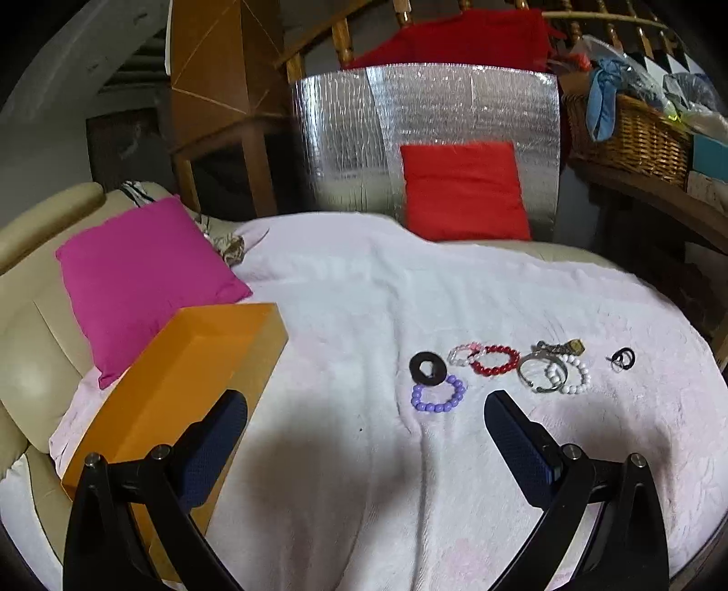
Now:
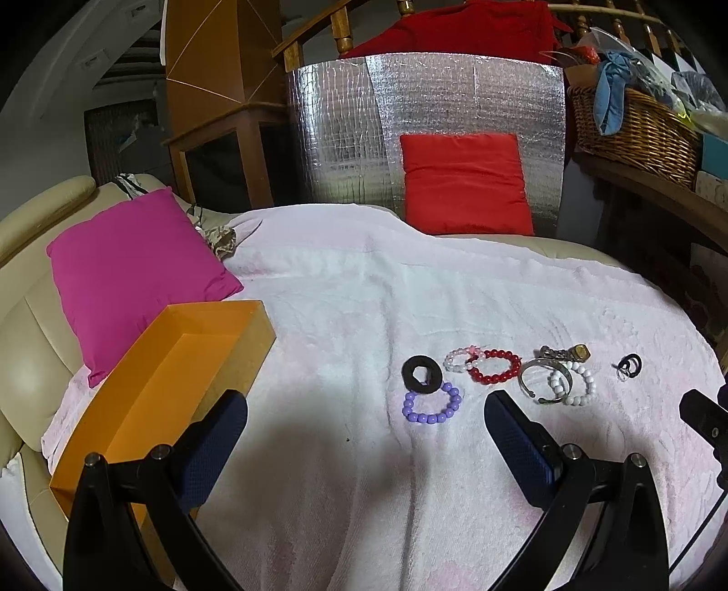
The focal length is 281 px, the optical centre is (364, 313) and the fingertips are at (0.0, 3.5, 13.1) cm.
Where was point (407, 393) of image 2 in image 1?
[415, 385]
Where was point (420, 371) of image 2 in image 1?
[426, 365]
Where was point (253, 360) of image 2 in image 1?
[268, 358]
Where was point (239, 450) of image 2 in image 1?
[255, 444]
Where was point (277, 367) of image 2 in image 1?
[290, 364]
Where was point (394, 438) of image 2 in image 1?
[404, 427]
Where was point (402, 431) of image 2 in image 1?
[411, 420]
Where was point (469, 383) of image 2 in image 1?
[472, 376]
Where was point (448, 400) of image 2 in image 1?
[453, 391]
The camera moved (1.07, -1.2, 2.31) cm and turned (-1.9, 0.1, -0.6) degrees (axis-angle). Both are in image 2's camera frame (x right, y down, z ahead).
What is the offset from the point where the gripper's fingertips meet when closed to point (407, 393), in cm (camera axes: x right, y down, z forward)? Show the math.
Match in image 1: (415, 385)
Lens distortion: small
With the camera's turn undone = (415, 385) rotated by (1.9, -0.1, 0.6) degrees = (413, 376)
Disparity in y = 376 - 393 = -17 px
Pixels from centre = 376 - 313 = 63 px
Depth = (focal length * move down - pixels from centre * move ahead) / disparity = (281 * (-1.2) - 63 * 2.31) / (-17) = (-337.2 - 145.53) / (-17) = -482.73 / (-17) = 28.4 cm
Right of the camera ≈ 4.5 cm
Down from the camera ≈ 8.3 cm
Offset = (right, down, depth) - fingertips = (4.5, 8.3, 28.4) - (0.0, 3.5, 13.1) = (4.5, 4.8, 15.3) cm
Would closing now pinch that exact spot? no
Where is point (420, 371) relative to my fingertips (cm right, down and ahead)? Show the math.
Match in image 1: (426, 365)
Lens distortion: small
With the camera's turn undone = (426, 365) rotated by (1.9, -0.1, 0.6) degrees = (425, 356)
Disparity in y = 356 - 371 = -15 px
Pixels from centre = 356 - 313 = 43 px
Depth = (focal length * move down - pixels from centre * move ahead) / disparity = (281 * (-1.2) - 43 * 2.31) / (-15) = (-337.2 - 99.33) / (-15) = -436.53 / (-15) = 29.1 cm
Right of the camera ≈ 6.0 cm
Down from the camera ≈ 6.1 cm
Offset = (right, down, depth) - fingertips = (6.0, 6.1, 29.1) - (0.0, 3.5, 13.1) = (6.0, 2.6, 16.0) cm
Would closing now pinch that exact spot? no
